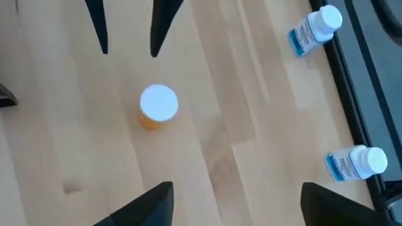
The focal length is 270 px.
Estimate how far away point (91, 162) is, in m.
0.347
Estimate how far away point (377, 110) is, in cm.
184.5
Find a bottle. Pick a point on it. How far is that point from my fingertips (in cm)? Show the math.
Where the fingertips would meet: at (237, 192), depth ≈ 10.9 cm
Bottle: at (159, 106), depth ≈ 32.1 cm
Forward = object depth − fingertip depth = 32.1 − 10.9 = 21.2 cm
Right of the fingertips ≈ -7.2 cm
Down from the fingertips ≈ -6.6 cm
Total distance = √(forward² + right² + down²) = √(21.2² + (-7.2)² + (-6.6)²) = 23.3 cm
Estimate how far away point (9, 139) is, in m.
0.321
